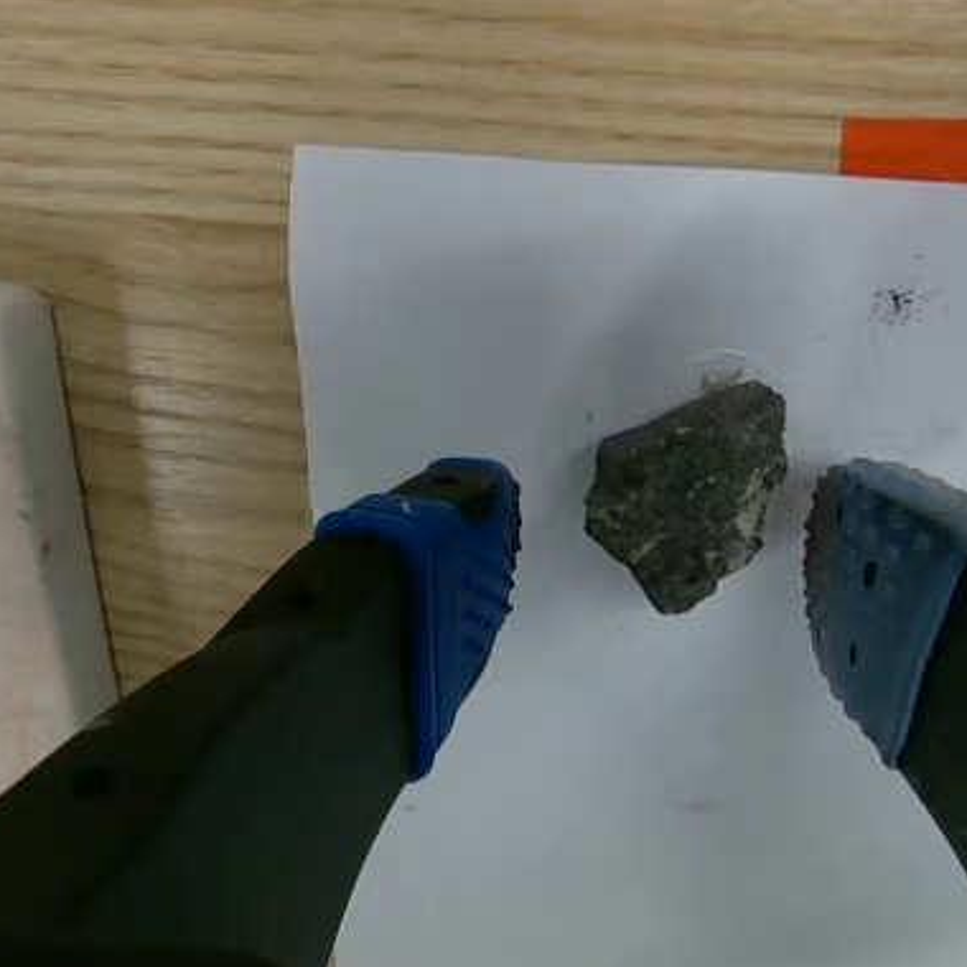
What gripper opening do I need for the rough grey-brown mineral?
About 2.4 cm
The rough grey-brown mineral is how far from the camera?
About 10.4 cm
